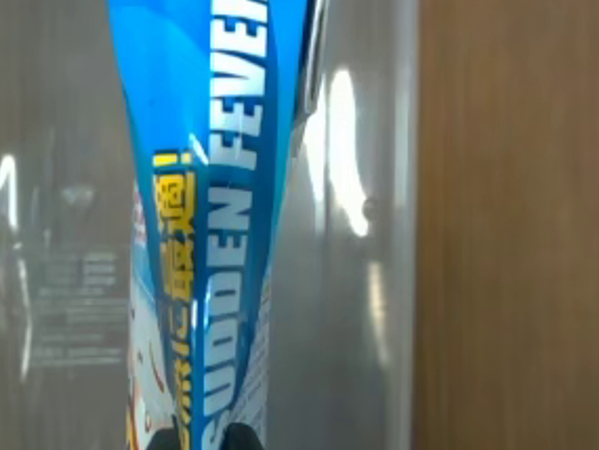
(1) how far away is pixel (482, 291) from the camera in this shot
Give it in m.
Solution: 0.32 m
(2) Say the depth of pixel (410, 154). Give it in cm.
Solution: 30 cm
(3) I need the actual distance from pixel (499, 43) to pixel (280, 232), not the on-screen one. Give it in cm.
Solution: 15 cm
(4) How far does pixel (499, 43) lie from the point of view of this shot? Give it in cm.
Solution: 33 cm
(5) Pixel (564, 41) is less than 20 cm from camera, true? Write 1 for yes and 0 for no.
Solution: 0
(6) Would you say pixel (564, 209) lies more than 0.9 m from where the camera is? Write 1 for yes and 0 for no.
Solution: 0
